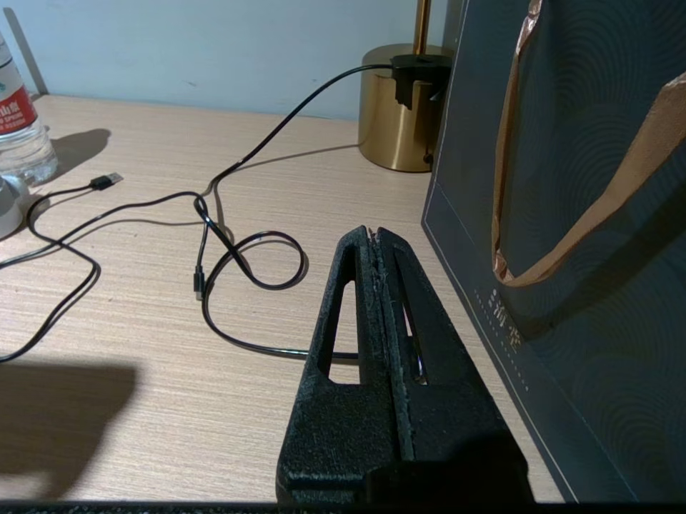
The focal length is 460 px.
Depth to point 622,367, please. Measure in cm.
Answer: approximately 21.7 centimetres
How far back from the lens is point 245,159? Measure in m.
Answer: approximately 0.526 metres
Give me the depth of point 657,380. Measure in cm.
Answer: approximately 19.7 centimetres
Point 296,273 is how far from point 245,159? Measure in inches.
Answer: approximately 7.5 inches
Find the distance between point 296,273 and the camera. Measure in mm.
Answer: approximately 401 millimetres
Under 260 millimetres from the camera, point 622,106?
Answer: yes
